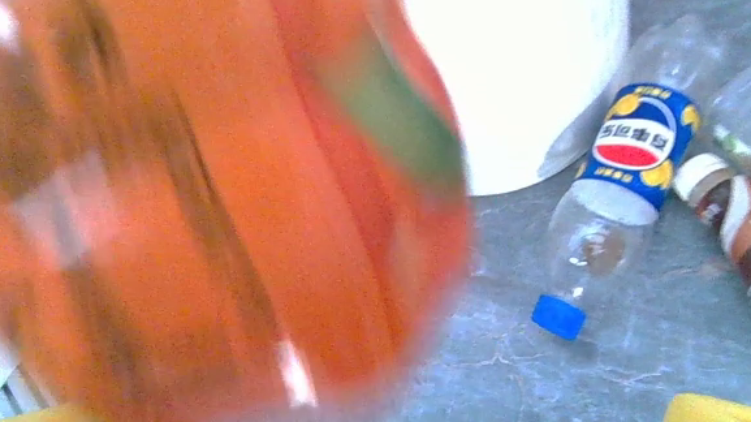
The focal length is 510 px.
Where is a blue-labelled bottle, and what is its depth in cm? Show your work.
Pixel: (604, 219)
Opposite edges: (586, 157), (666, 194)
Span in the image = √((666 − 586)² + (194 − 157)²) = 88 px
True span ≈ 5.4 cm
Distance = focal length × true span / span in the image = 510 × 5.4 / 88 = 31.3 cm
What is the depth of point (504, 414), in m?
0.341
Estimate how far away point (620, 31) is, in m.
0.319
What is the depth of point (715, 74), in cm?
36.2
